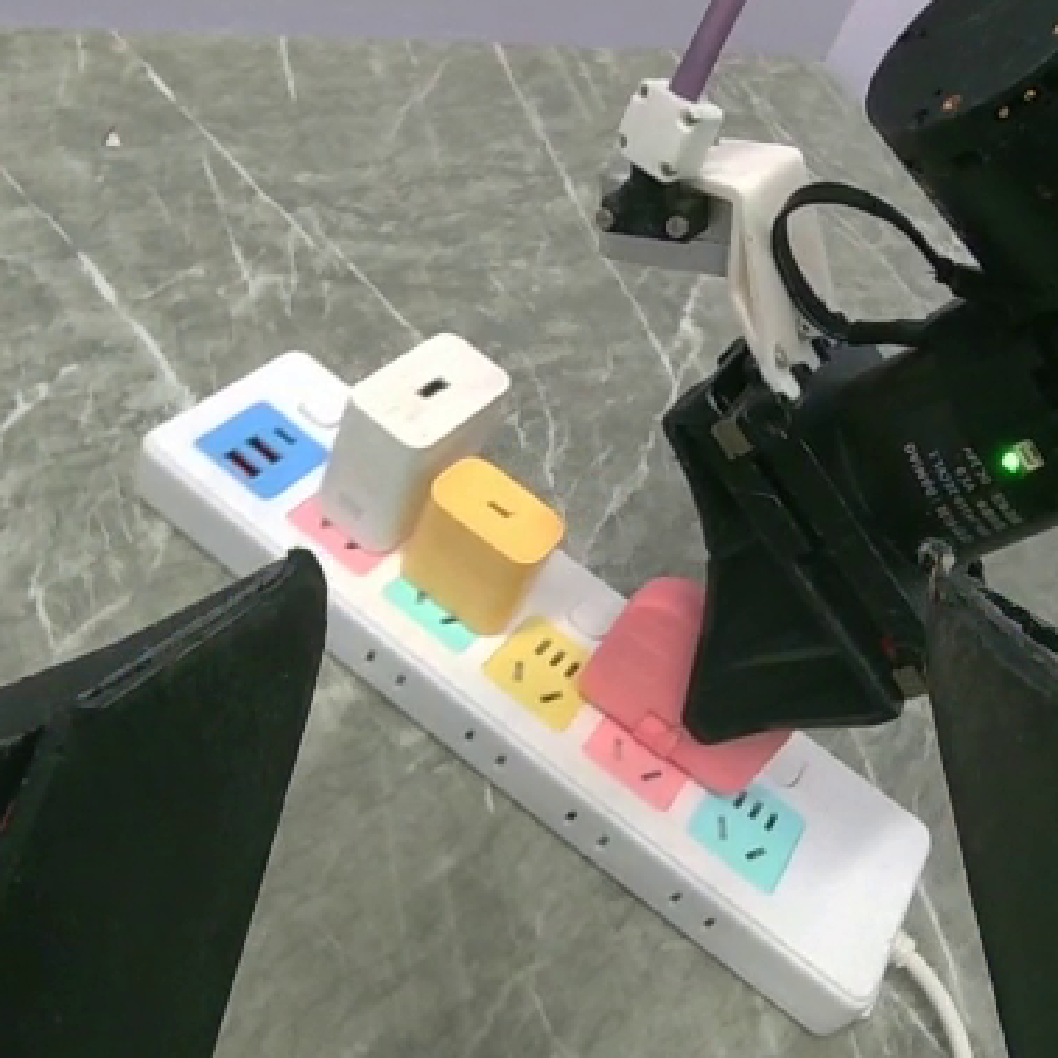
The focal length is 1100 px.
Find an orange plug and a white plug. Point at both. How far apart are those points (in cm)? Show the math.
Orange plug: at (480, 538), depth ≈ 34.0 cm
White plug: at (418, 421), depth ≈ 34.3 cm
Gap across the image ≈ 4.2 cm
Depth gap = 34.3 - 34.0 = 0.3 cm
Total distance = √(gap across the image² + depth gap²) = √(4.2² + 0.3²) = 4.2 cm
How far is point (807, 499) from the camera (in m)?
0.267
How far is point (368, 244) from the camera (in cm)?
52.9
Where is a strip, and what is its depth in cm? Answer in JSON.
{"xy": [614, 832], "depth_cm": 34.5}
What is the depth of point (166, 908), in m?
0.105
